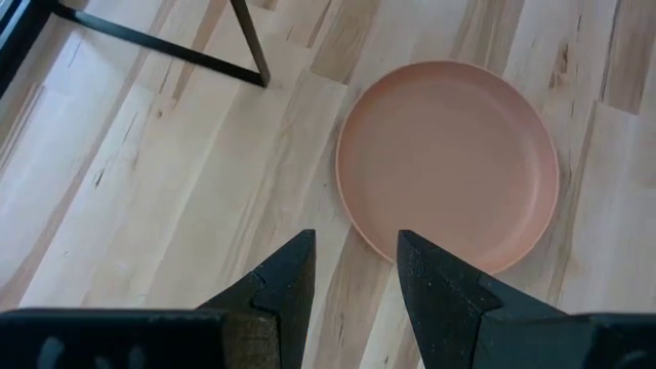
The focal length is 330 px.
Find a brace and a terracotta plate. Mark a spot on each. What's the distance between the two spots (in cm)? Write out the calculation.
Brace: pixel (251, 46), depth ≈ 22.7 cm
Terracotta plate: pixel (448, 165), depth ≈ 29.4 cm
Gap across the image ≈ 17.7 cm
Depth gap = 29.4 - 22.7 = 6.7 cm
Total distance = sqrt(gap across the image^2 + depth gap^2) = sqrt(17.7^2 + 6.7^2) = 18.9 cm
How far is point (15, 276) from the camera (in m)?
0.259
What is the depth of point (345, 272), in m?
0.274
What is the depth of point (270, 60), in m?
0.302
